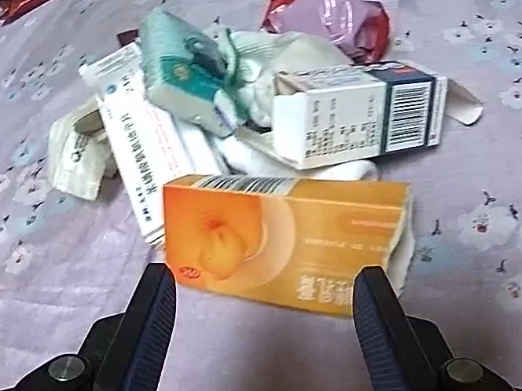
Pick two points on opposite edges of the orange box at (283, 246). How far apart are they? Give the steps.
True span ≈ 5.2 cm
Opposite edges: (281, 307), (287, 182)
Span in the image = √((287 − 281)² + (307 − 182)²) = 125 px
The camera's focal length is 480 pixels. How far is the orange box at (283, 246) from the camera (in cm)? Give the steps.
Distance from the camera = focal length × true span ÷ span in the image = 480 × 5.2 ÷ 125 = 20.0 cm
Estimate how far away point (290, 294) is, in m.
0.188
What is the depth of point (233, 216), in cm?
19.5
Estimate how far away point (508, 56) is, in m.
0.266
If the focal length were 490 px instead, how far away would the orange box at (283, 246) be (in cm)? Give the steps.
Distance from the camera = focal length × true span ÷ span in the image = 490 × 5.2 ÷ 125 = 20.4 cm
